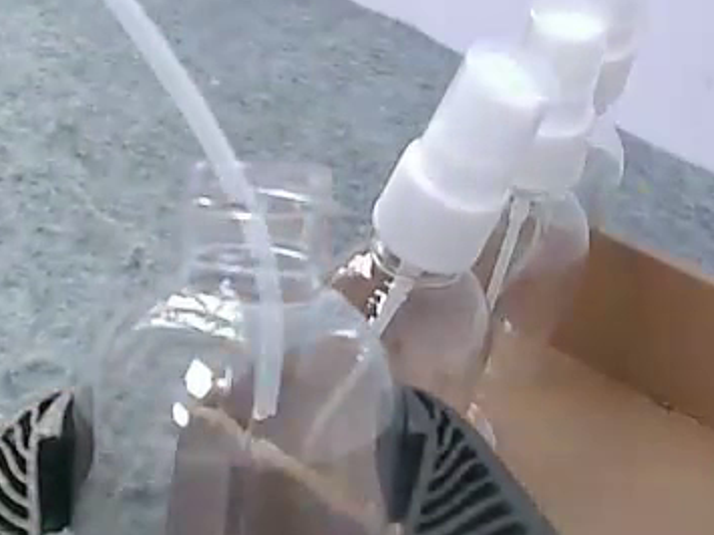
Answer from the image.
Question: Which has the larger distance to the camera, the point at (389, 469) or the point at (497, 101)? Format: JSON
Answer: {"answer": "point at (497, 101)"}

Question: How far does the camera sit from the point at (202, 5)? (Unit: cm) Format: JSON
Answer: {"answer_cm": 44.2}

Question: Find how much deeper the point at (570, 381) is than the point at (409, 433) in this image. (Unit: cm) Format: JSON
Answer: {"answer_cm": 18.8}

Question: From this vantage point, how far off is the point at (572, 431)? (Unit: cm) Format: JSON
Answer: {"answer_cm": 29.3}

